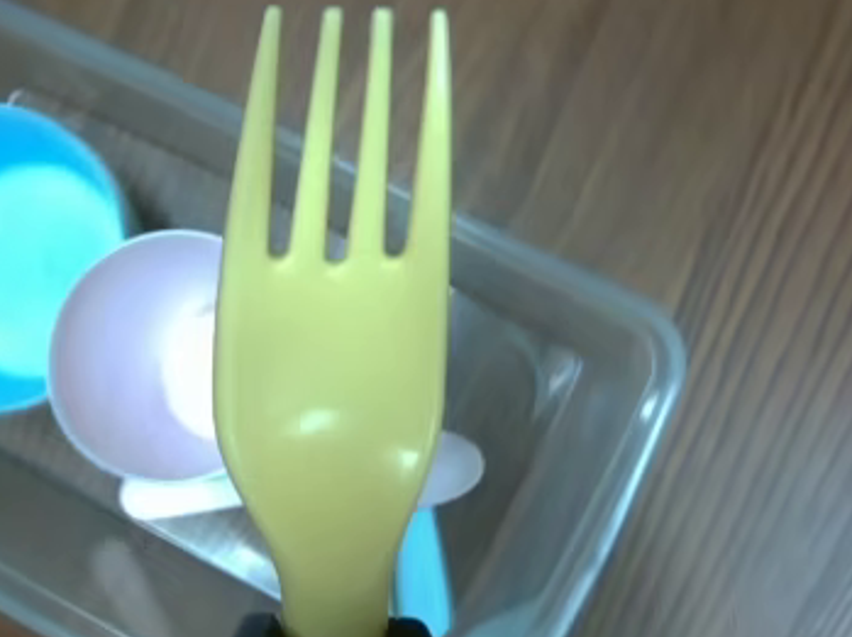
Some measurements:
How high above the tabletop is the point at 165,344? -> 12.2 cm
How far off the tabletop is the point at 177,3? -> 0.0 cm
